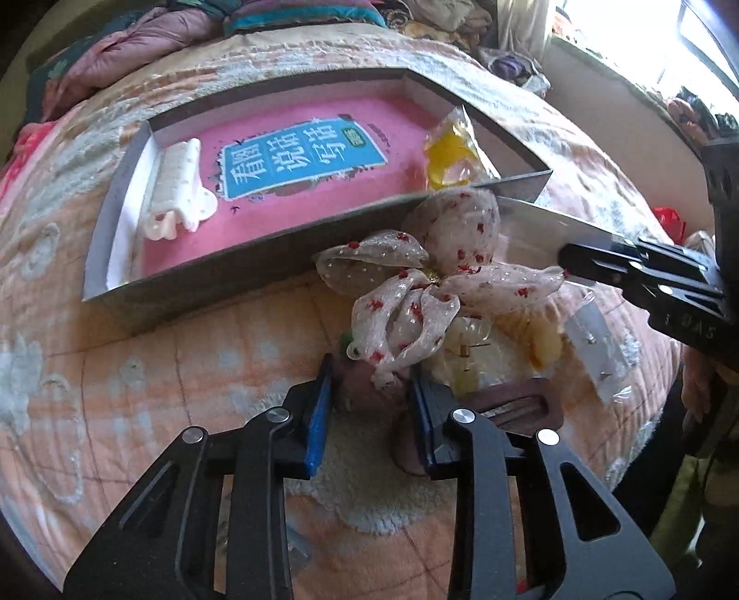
[request] In this photo, does the point at (411,375) lie less than 20 centimetres from the point the shot was taken from? Write 1 for yes and 0 for no.
[reply] 1
[request] In this photo, does the point at (471,89) lie less than 20 centimetres from the point the shot was taken from? Write 1 for yes and 0 for no.
[reply] 0
[request] In this photo, does the point at (516,281) lie less than 20 centimetres from the point the shot was taken from? Write 1 for yes and 0 for no.
[reply] 1
[request] In this photo, does the point at (558,117) lie less than 82 centimetres from the point the shot was taken from? Write 1 for yes and 0 for no.
[reply] 1
[request] In this photo, does the point at (454,96) lie less than 50 centimetres from the point the shot was taken from? Write 1 for yes and 0 for no.
[reply] 1
[request] In this photo, does the point at (402,225) lie less than 11 centimetres from the point the shot was taken from? Write 1 for yes and 0 for no.
[reply] 0
[request] What distance separates the point at (588,441) from the camera? I need it in centimetres.
[reply] About 12 centimetres
